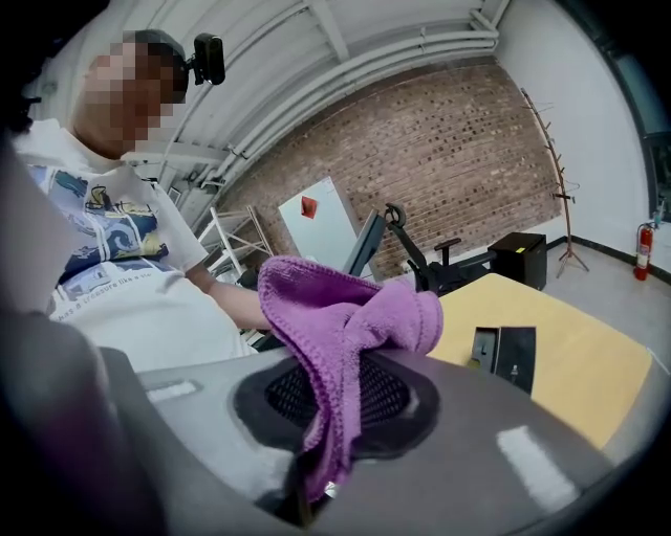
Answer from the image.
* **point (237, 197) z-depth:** 202 centimetres
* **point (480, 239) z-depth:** 135 centimetres
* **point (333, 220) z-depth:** 116 centimetres
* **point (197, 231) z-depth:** 252 centimetres
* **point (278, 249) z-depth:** 210 centimetres
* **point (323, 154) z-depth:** 154 centimetres
